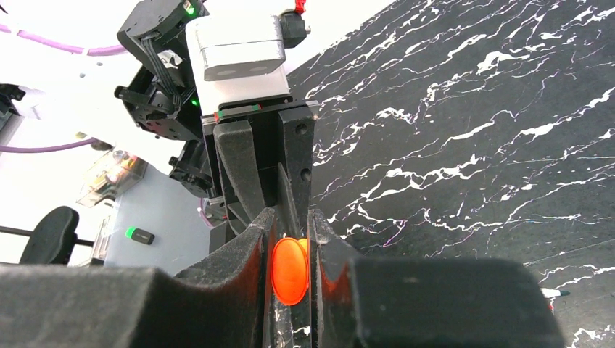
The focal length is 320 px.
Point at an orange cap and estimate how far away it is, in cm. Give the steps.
Location: (289, 259)
Edge pixels: (290, 238), (290, 304)
Size in pixels = 304 − 238 = 66 px
Real size ≈ 2.6 cm
Distance from the camera = focal length × real size / size in pixels = 320 × 2.6 / 66 = 12.6 cm
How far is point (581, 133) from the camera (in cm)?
31.1
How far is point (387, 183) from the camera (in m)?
0.41
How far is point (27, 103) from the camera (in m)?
0.36
